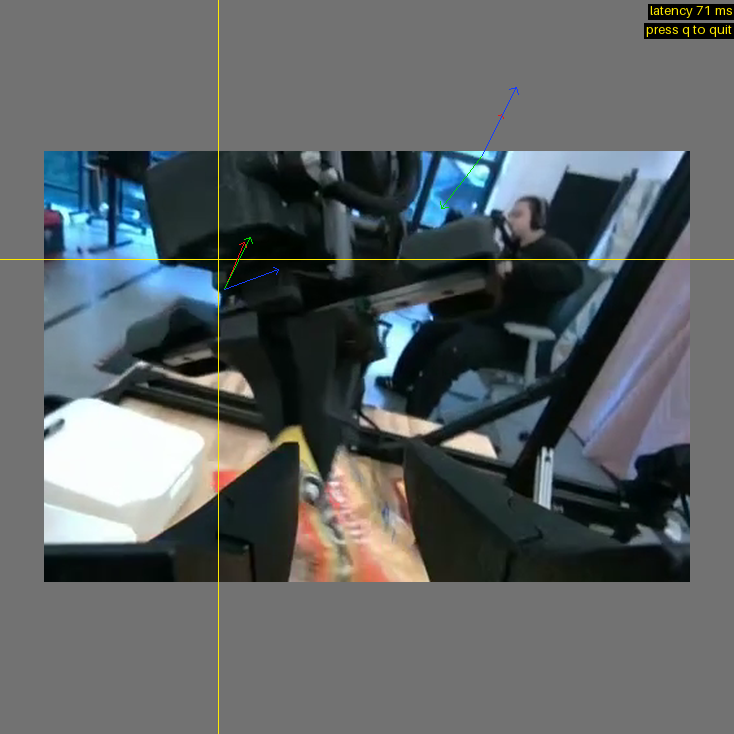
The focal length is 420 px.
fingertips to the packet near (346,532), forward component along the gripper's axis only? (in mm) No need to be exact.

43 millimetres.

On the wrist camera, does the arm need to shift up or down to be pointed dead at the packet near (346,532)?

Down.

